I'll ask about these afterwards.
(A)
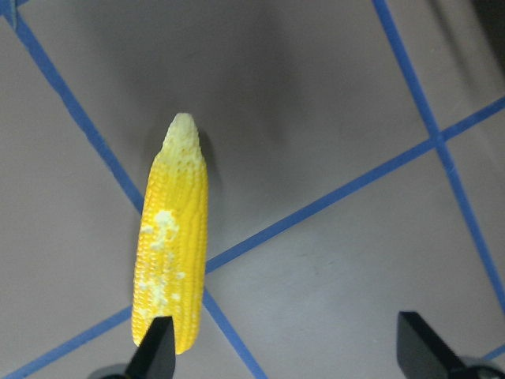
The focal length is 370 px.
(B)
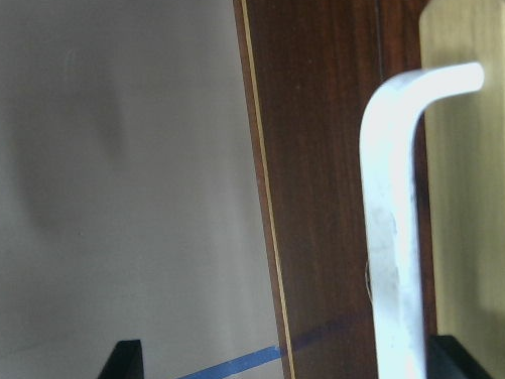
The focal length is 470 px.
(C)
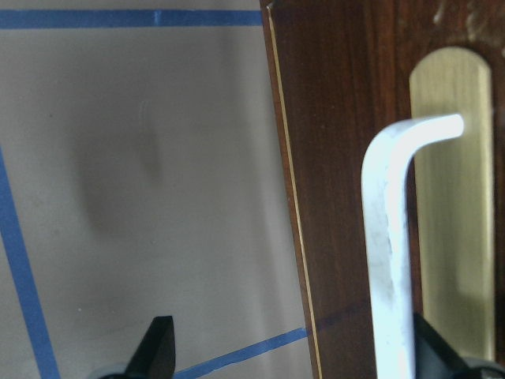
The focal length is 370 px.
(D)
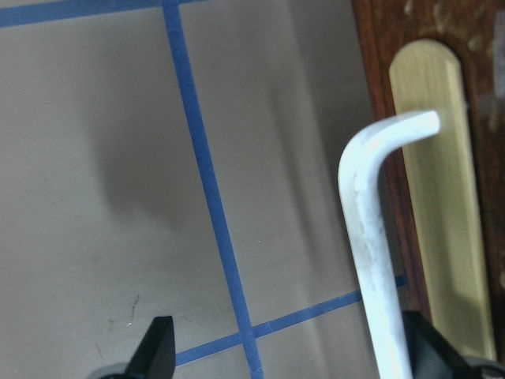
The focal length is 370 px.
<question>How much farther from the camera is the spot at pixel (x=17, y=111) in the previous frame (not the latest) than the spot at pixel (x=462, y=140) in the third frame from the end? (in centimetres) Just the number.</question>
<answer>7.6</answer>
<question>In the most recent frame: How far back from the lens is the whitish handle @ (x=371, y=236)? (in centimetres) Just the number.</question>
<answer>13.3</answer>
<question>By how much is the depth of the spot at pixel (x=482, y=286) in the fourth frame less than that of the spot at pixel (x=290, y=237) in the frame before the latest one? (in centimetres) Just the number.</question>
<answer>15.2</answer>
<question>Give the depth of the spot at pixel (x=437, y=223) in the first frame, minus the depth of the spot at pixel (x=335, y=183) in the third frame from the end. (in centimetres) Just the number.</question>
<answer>12.5</answer>
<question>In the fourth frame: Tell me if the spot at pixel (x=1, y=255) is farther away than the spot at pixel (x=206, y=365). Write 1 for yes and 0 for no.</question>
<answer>0</answer>
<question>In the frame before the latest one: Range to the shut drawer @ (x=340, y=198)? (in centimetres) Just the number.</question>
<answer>20.1</answer>
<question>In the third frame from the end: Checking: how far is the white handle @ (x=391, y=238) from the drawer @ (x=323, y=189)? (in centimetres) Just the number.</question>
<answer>9.3</answer>
